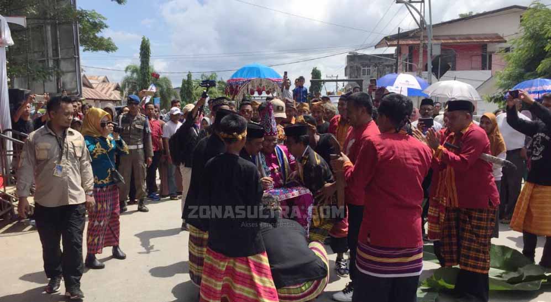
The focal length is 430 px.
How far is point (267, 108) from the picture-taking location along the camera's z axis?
13.9ft

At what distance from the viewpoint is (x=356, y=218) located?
4.20 metres

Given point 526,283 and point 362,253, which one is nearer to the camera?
point 362,253

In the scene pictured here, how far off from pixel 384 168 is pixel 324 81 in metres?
12.6

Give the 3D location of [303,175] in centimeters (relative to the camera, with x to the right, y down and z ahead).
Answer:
(27, 23, 410)

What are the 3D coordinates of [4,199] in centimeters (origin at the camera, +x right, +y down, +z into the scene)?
(-442, 80, 696)

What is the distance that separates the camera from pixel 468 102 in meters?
3.94

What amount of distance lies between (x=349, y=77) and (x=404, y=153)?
49428mm

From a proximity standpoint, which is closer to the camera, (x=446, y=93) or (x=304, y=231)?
(x=304, y=231)

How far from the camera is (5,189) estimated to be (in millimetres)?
7070

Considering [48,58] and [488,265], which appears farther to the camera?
[48,58]

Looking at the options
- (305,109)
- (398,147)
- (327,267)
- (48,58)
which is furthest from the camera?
(48,58)

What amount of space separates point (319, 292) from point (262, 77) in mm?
9715

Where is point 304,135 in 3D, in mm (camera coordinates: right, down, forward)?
(281, -146, 4086)

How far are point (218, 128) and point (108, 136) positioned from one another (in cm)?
259

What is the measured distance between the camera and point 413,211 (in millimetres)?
2971

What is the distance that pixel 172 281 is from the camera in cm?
486

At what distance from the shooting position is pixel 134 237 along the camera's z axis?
21.7 feet

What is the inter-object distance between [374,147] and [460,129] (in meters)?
1.47

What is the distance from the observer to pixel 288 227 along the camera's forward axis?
3.61 meters

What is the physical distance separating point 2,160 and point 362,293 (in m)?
6.66

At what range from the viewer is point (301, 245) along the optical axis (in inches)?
136

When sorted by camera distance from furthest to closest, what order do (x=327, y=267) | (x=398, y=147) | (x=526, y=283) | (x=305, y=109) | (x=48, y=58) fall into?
(x=48, y=58), (x=305, y=109), (x=526, y=283), (x=327, y=267), (x=398, y=147)
